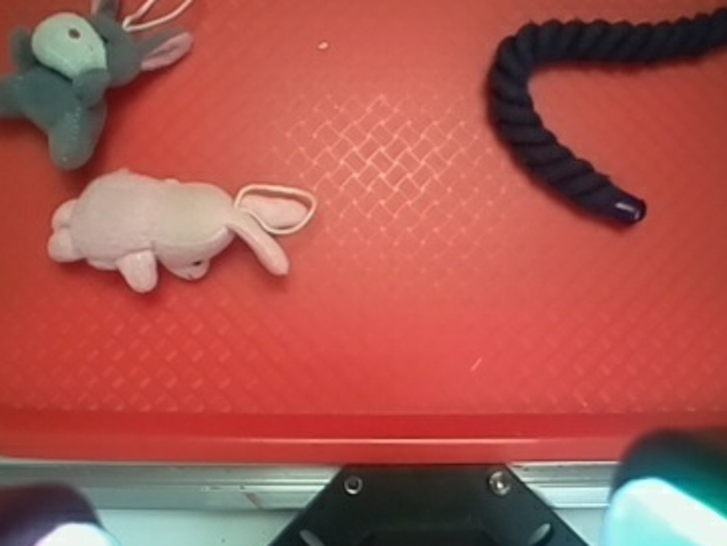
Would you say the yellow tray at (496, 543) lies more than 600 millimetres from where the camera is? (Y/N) No yellow tray in view, so I can't say.
How far into the scene is the pink bunny at (156, 226), counting from the camera? Answer in a sentence. Its depth is about 251 millimetres.
I want to know how far the spot at pixel (313, 321) is from the grey plush at (65, 73). Tell me briefly. approx 138 millimetres
